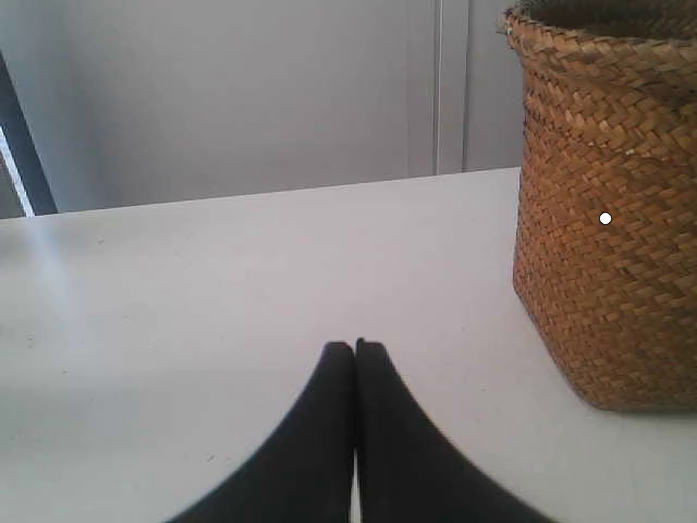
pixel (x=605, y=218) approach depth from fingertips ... 0.17m
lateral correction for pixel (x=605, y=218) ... 0.13m to the right
